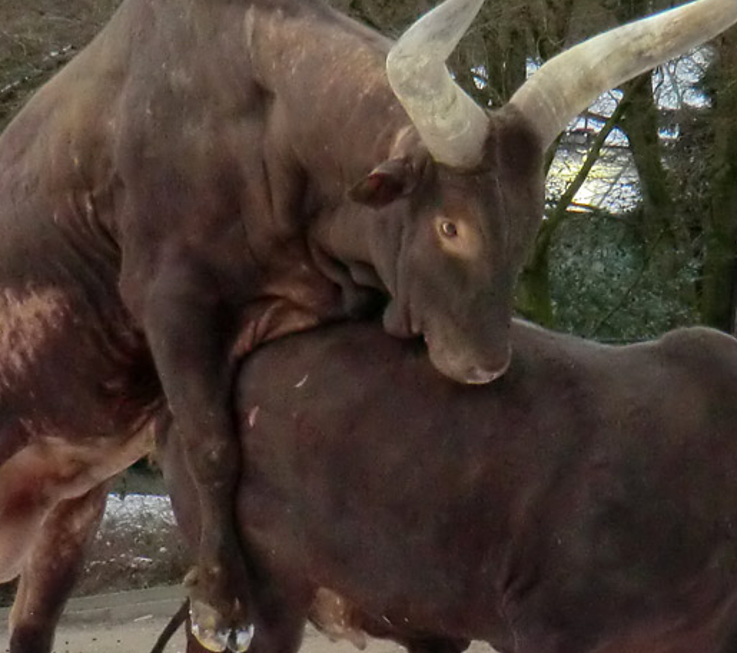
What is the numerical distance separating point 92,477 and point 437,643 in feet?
7.41

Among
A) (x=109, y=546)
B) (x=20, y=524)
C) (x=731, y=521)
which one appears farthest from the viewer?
(x=109, y=546)

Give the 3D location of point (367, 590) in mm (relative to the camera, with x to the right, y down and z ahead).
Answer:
(-4, 688, 9582)

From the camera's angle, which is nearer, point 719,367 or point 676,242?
point 719,367

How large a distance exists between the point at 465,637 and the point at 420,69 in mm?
1823

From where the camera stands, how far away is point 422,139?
28.6ft

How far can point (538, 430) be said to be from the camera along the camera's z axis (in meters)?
9.30

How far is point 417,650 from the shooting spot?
32.7 feet

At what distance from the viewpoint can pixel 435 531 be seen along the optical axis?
9317 mm

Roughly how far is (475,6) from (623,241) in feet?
97.7

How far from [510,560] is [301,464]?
783mm

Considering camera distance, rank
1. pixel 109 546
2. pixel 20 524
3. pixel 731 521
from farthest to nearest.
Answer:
1. pixel 109 546
2. pixel 20 524
3. pixel 731 521

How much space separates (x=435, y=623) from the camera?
951 cm

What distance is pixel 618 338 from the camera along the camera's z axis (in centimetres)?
3699

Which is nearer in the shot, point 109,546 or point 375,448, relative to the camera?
point 375,448

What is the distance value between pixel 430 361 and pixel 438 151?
892 mm

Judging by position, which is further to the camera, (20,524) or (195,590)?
(20,524)

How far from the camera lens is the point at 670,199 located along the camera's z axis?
37.5 m

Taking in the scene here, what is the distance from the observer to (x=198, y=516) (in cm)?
1021

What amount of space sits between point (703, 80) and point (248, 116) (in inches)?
1051

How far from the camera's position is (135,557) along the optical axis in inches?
1355

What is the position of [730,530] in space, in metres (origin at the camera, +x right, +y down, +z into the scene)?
(0.90, 0.51, 9.15)

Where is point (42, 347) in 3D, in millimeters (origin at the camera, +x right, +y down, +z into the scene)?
(-956, 61, 10815)
